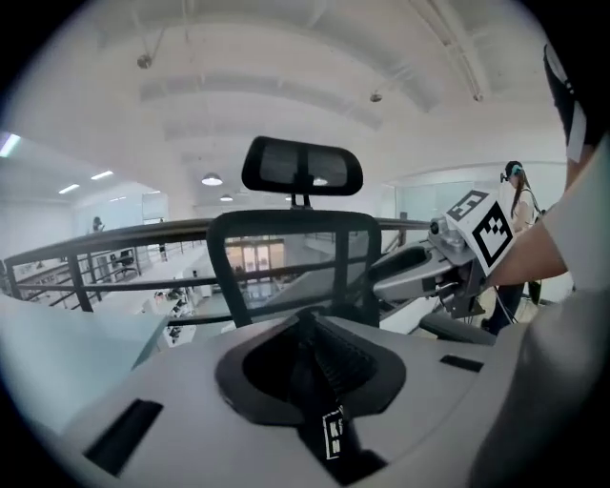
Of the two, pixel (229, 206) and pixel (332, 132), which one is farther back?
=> pixel (229, 206)
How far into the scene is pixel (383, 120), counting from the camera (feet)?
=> approximately 9.7 feet
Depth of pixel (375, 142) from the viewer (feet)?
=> approximately 11.9 feet
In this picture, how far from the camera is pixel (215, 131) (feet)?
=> approximately 9.3 feet
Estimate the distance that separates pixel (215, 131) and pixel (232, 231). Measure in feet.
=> approximately 14.7 feet
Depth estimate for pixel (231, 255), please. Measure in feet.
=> approximately 1.1 feet
